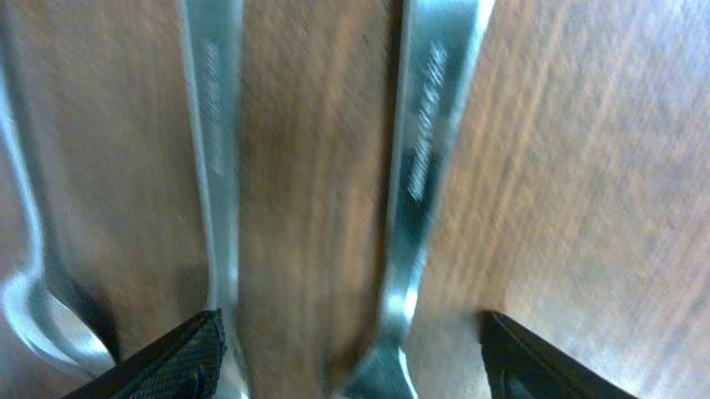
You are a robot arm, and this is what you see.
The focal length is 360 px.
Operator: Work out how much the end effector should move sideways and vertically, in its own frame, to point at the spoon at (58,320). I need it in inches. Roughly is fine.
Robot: left: 4 inches, then down: 1 inch
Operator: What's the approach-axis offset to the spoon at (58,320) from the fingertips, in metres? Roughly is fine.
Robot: roughly 0.03 metres
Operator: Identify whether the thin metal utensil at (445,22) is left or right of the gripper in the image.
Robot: right
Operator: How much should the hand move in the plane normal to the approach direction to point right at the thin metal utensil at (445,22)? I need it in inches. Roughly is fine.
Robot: right: 1 inch; up: 3 inches
